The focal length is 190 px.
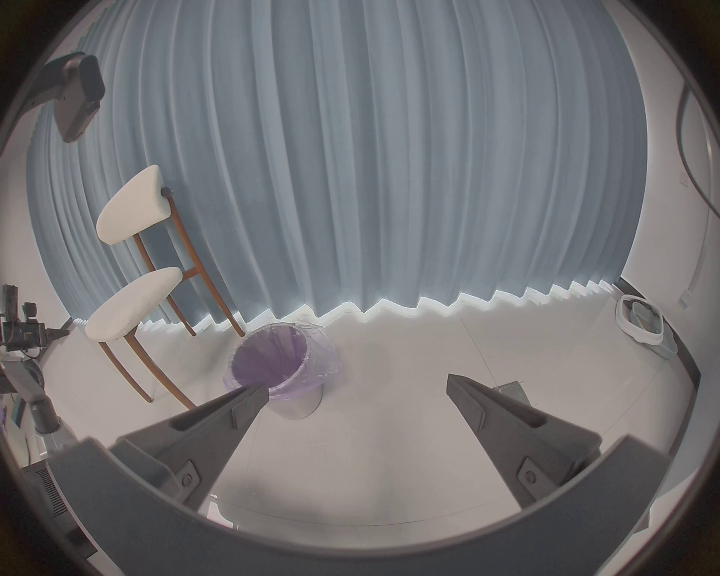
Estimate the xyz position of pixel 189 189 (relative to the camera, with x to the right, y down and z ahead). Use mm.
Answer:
(-617, -359, 518)

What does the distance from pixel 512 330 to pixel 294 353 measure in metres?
0.915

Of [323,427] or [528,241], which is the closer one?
[323,427]

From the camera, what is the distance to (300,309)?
966 mm

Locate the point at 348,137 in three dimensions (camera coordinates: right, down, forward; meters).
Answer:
(-0.030, -0.453, 0.490)

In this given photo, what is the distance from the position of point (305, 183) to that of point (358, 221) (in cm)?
22.6

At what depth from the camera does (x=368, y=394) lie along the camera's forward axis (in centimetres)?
57.9

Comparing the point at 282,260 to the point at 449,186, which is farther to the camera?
the point at 282,260

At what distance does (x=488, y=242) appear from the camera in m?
0.713

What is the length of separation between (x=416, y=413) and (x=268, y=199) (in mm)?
876

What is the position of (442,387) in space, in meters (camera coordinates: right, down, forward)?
(0.279, 0.330, 0.571)

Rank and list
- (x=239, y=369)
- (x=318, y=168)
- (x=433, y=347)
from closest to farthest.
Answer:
(x=239, y=369) < (x=318, y=168) < (x=433, y=347)

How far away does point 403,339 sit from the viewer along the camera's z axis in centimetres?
76.5

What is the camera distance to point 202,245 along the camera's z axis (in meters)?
0.634

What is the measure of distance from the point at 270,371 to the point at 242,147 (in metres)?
0.744

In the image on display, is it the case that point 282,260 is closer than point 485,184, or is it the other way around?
point 485,184

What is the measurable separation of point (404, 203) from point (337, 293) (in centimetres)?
49.1

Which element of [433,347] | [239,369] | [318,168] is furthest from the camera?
[433,347]

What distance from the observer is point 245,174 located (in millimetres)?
555

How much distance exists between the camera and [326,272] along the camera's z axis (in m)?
0.805

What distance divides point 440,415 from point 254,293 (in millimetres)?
893

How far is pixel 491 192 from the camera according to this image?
59.6 cm

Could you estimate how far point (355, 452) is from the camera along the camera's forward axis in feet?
1.382
